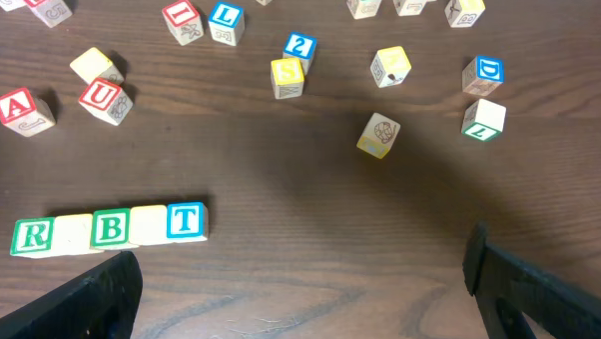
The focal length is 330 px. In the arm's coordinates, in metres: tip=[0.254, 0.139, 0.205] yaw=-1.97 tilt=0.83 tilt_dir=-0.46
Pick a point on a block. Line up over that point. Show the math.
Block: at (26, 117)
Spot straight below the gripper: (283, 290)
Offset right in the image ≈ -0.242 m
Offset up in the image ≈ 0.143 m
Image right, in the arm's axes = (cos(yaw), sin(yaw)) = (cos(-1.97), sin(-1.97)) = (-0.389, -0.921)
Image up, in the arm's axes = (-sin(yaw), cos(yaw)) = (0.921, -0.389)
Move = offset right × image right + offset up × image up = -0.242 × (-0.389, -0.921) + 0.143 × (0.921, -0.389) = (0.226, 0.167) m
New position = tip + move = (0.254, 0.139) + (0.226, 0.167) = (0.480, 0.306) m
Distance to move = √(0.226² + 0.167²) = 0.281 m
Lined up before the move (within 0.02 m)? 0.281 ≥ 0.02, so no
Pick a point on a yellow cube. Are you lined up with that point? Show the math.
Yellow cube: at (93, 66)
Spot straight below the gripper: (283, 290)
Offset right in the image ≈ -0.193 m
Offset up in the image ≈ 0.200 m
Image right, in the arm's axes = (cos(yaw), sin(yaw)) = (cos(-1.97), sin(-1.97)) = (-0.389, -0.921)
Image up, in the arm's axes = (-sin(yaw), cos(yaw)) = (0.921, -0.389)
Move = offset right × image right + offset up × image up = -0.193 × (-0.389, -0.921) + 0.200 × (0.921, -0.389) = (0.259, 0.100) m
New position = tip + move = (0.254, 0.139) + (0.259, 0.100) = (0.513, 0.239) m
Distance to move = √(0.259² + 0.100²) = 0.278 m
Lined up (within 0.02 m)? 0.278 ≥ 0.02, so no
